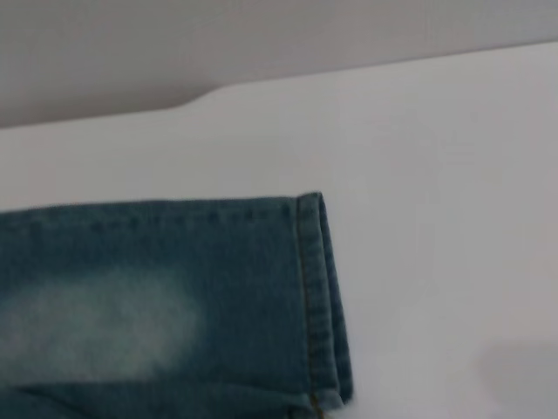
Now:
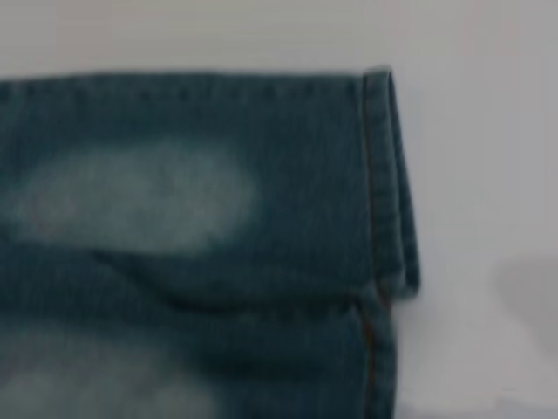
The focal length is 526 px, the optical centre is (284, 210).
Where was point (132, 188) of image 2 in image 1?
[82, 319]
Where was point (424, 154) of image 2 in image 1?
[354, 271]
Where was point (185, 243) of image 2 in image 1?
[131, 373]
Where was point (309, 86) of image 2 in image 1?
[249, 211]
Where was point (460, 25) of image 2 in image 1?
[381, 150]
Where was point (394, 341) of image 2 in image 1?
out of view
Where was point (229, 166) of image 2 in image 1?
[175, 291]
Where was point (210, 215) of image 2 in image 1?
[156, 341]
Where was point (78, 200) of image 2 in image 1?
[28, 333]
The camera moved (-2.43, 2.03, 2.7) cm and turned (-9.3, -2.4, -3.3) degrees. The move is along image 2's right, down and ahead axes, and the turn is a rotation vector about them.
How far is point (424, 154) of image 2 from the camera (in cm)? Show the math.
Match in image 1: (354, 271)
Lens distortion: small
With the camera's turn undone = (354, 271) rotated by (9.3, 2.4, 3.3) degrees = (375, 190)
Disparity in x = 375 - 424 = -49 px
Pixels from centre = 375 - 284 = 91 px
Depth = (focal length · move right - pixels from centre · move ahead) / disparity = (526 · (-2.43) - 91 · 2.7) / (-49) = (-1278.18 - 245.7) / (-49) = -1523.88 / (-49) = 31.1 cm
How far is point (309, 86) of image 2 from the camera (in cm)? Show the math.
Match in image 1: (249, 211)
Lens distortion: small
With the camera's turn undone = (249, 211) rotated by (9.3, 2.4, 3.3) degrees = (273, 124)
Disparity in y = 124 - 86 = 38 px
Pixels from centre = 124 - 210 = -86 px
Depth = (focal length · move down - pixels from centre · move ahead) / disparity = (526 · 2.03 - (-86) · 2.7) / 38 = (1067.78 - (-232.2)) / 38 = 1299.98 / 38 = 34.2 cm
